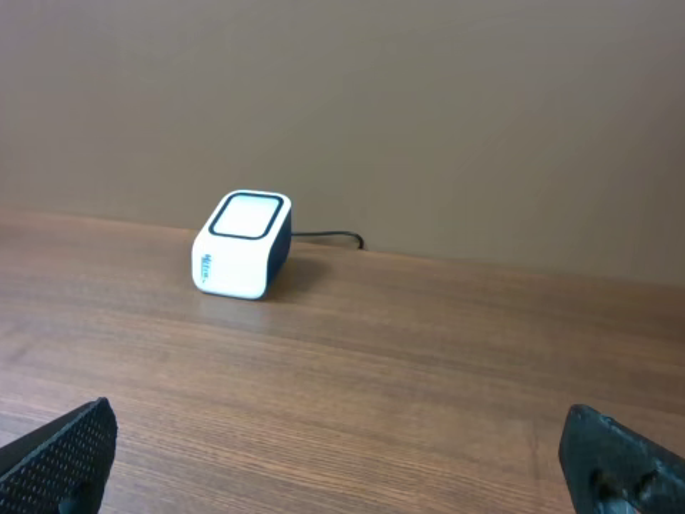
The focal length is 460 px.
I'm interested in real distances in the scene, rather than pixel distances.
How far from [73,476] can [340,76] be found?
54.5 cm

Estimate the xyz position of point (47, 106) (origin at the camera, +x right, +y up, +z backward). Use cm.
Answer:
(-42.9, 21.9, -66.4)

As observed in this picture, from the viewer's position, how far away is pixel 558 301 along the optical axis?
0.524 m

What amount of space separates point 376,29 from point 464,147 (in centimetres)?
17.2

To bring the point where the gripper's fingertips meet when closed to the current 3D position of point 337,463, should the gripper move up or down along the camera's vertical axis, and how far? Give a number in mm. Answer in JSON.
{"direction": "down", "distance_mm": 106}

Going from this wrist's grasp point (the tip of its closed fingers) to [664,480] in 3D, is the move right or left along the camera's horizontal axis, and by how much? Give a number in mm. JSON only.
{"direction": "right", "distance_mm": 47}

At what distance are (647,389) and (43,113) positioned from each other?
81.8 cm

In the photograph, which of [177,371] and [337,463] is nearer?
[337,463]

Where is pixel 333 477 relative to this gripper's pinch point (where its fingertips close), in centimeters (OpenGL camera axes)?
(-0.5, -11.0, -20.9)

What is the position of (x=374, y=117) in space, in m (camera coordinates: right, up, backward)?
(0.040, 0.172, -0.571)

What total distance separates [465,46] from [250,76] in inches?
10.36

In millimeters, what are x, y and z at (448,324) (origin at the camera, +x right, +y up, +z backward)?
(109, -70, -477)

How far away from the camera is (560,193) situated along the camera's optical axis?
558 mm

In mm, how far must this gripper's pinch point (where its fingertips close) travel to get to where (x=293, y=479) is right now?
236

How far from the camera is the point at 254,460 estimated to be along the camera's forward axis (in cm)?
31.4

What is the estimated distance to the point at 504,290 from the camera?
1.790 feet

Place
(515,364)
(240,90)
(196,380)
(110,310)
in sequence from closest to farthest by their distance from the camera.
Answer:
(196,380) → (515,364) → (110,310) → (240,90)

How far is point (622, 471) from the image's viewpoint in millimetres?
75

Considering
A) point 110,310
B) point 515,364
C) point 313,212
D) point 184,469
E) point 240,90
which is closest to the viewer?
point 184,469

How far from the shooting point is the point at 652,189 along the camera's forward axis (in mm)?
533

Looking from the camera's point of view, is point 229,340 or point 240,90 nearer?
point 229,340

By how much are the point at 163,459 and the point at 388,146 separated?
42.5 centimetres

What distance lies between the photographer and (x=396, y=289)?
54.1cm

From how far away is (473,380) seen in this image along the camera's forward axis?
1.304 ft

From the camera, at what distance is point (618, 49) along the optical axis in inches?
19.10

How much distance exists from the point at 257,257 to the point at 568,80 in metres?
0.391

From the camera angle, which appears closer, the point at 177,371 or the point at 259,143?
the point at 177,371
